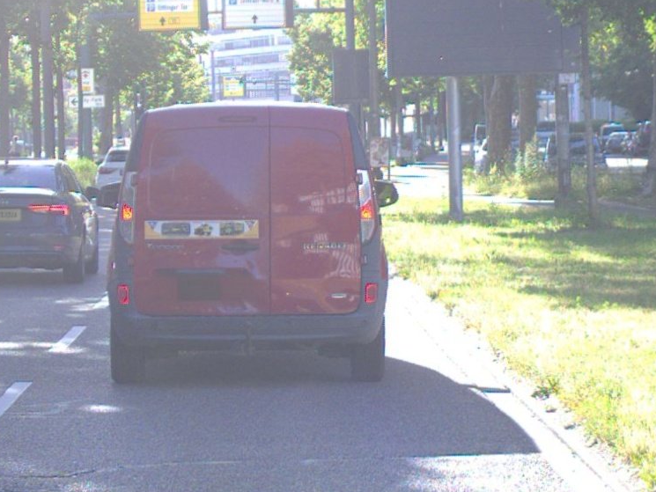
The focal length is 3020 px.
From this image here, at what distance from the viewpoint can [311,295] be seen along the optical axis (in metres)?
18.0

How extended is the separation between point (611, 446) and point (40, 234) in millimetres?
17794

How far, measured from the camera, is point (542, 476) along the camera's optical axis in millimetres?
14013

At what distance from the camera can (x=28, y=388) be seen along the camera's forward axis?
1889cm

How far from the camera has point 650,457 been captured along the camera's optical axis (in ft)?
44.9

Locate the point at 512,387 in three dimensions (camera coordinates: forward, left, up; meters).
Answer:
(18.97, -1.15, -0.88)

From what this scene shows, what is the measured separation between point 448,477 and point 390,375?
4603 millimetres

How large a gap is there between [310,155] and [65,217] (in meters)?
14.5

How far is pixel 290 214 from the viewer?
709 inches

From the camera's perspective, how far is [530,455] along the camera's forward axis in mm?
14892

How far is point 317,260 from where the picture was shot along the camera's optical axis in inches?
711

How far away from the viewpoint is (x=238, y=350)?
18019 mm

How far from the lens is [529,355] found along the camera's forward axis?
2062 cm

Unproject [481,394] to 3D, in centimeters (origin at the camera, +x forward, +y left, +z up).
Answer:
(1838, -93, -90)

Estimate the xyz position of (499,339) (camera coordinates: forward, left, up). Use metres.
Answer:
(22.99, -1.31, -0.71)

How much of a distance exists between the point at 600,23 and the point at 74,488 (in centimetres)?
2983

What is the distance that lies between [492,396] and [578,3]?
25310 mm
